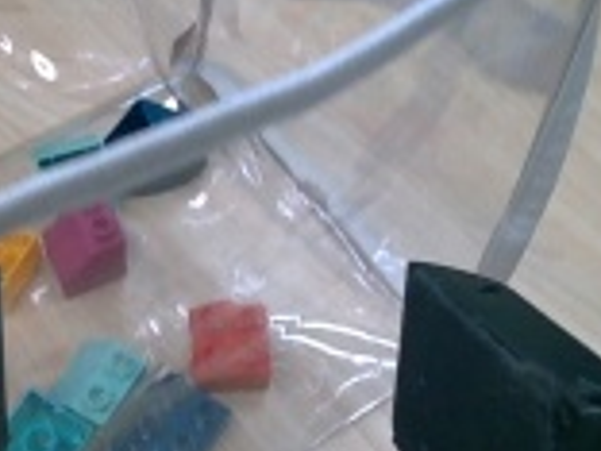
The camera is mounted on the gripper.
### Depth to pixel (1,252), please. In cm, please.
35.0 cm.

### If you stretched a string from pixel (182,233) straight to pixel (1,252), how long would it be (cm)?
8.2 cm.

### From the camera's viewpoint, is pixel (236,106) closer in than pixel (182,233)? Return a boolean.
True

### Find the difference in distance from the camera, pixel (109,283) versus pixel (433,298). In cm, please.
26.1 cm.

### What's the depth of pixel (556,260) in this frame (cm)?
39.9 cm.

### Pixel (167,52) is how far from the camera (cm)?
41.6 cm.

